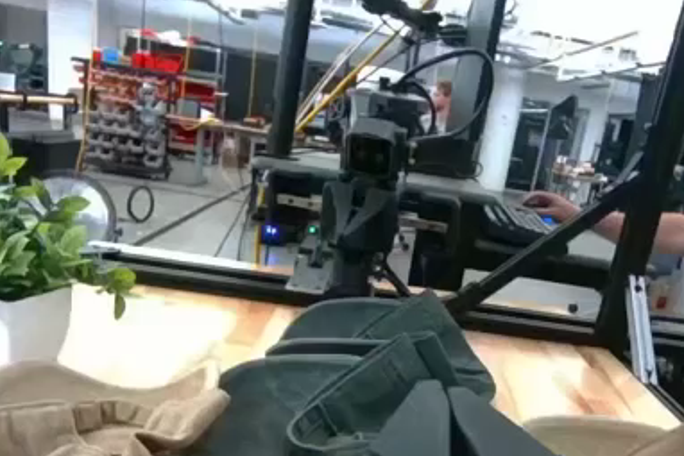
Input: In standard image coordinates, where y grows downward, which of the tan hat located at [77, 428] or the plant has the smaller y value?
Output: the plant
Input: If this photo were turned upside down, which would then appear higher in it: the tan hat or the plant?
Output: the tan hat
